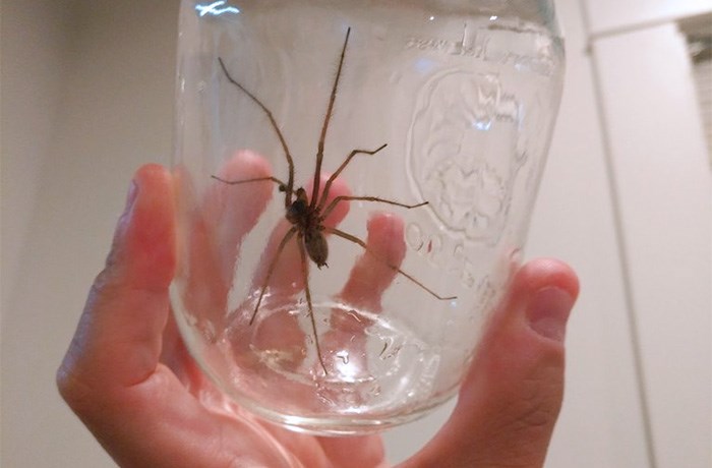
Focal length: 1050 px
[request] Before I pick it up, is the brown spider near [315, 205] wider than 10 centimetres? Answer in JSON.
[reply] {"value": false}
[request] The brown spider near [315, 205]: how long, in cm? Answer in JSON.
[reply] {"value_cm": 7.7}
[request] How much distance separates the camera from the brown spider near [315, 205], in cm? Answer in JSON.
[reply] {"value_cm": 23.7}
